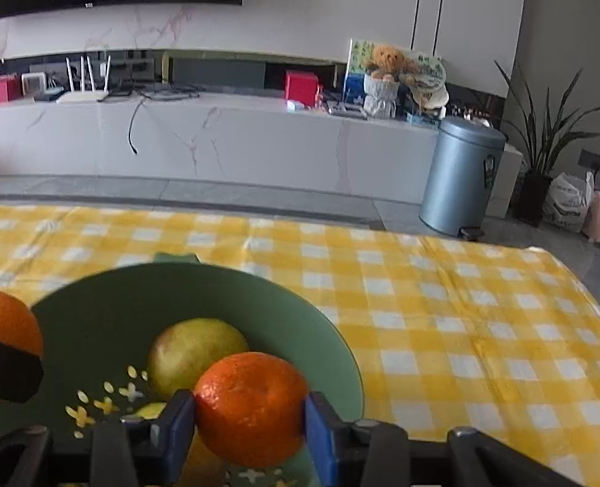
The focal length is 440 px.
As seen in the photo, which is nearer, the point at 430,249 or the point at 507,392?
the point at 507,392

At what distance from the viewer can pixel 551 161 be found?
1782 mm

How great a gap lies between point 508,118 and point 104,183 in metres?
1.779

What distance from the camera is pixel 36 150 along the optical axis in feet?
5.188

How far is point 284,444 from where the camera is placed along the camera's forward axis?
0.427 ft

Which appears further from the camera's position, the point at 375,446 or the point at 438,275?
the point at 438,275

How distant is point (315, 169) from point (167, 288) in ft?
4.843

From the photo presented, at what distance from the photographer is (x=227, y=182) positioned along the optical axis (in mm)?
1724

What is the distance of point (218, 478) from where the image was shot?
7.92 inches

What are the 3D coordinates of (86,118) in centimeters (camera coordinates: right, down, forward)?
(-79.9, -50.0, 155.4)

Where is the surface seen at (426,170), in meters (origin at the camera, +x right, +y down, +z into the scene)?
(0.508, -0.297, 1.744)

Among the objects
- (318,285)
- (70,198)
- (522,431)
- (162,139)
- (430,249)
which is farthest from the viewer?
(162,139)

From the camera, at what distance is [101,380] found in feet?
0.899

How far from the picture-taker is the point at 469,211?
1.559m

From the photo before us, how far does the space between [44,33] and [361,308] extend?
1924 millimetres

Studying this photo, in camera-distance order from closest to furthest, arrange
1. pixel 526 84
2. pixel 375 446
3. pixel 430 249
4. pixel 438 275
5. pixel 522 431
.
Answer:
pixel 375 446, pixel 522 431, pixel 438 275, pixel 430 249, pixel 526 84

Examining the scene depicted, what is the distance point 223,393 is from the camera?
0.133 m

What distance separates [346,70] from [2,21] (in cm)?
155.0

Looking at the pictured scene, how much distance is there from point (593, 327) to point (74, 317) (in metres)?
0.526

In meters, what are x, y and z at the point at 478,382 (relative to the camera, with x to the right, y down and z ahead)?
(0.151, 0.111, 0.344)

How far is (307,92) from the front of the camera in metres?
1.729

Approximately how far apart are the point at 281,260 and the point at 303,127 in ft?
4.130

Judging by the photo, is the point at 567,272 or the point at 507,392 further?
the point at 567,272
